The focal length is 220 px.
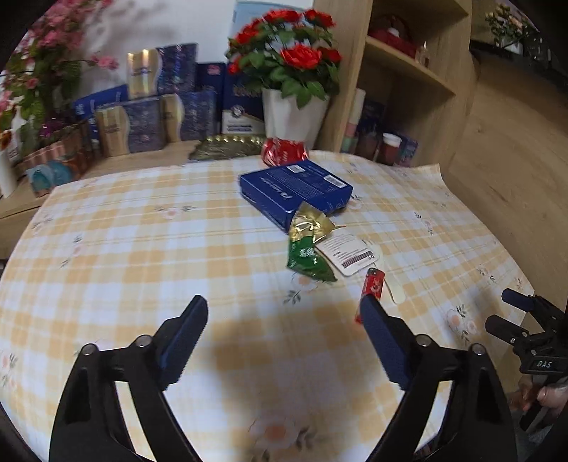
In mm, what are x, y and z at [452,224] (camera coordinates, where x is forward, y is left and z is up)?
(415, -414, 29)

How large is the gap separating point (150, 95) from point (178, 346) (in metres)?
0.694

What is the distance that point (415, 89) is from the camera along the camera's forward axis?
594mm

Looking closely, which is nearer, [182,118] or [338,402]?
[338,402]

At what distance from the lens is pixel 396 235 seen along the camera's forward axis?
1.108 ft

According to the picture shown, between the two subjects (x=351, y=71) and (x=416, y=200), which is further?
(x=416, y=200)

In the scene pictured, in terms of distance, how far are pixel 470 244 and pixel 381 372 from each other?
40.8 cm

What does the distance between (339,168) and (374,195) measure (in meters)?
0.122

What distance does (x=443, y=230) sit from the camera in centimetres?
38.3

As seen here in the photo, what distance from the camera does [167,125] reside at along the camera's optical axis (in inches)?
21.65

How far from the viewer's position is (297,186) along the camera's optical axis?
32.2 cm

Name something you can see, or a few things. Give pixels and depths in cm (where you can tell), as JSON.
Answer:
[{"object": "blue box", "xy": [296, 188], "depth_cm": 31.7}, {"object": "white printed card", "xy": [350, 254], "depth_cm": 26.7}, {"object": "red tube", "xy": [371, 288]}, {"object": "green-and-gold wrapper", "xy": [309, 245], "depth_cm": 25.1}, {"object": "crushed red can", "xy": [282, 151], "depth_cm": 45.3}, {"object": "table", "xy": [117, 248], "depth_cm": 23.2}]

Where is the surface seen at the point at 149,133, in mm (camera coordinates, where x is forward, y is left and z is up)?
(505, 393, 302)

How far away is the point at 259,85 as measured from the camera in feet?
1.404

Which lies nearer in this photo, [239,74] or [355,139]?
[239,74]

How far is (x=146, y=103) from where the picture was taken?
439 mm

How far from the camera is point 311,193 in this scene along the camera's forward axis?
0.311 metres

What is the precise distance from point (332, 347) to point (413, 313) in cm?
12.1
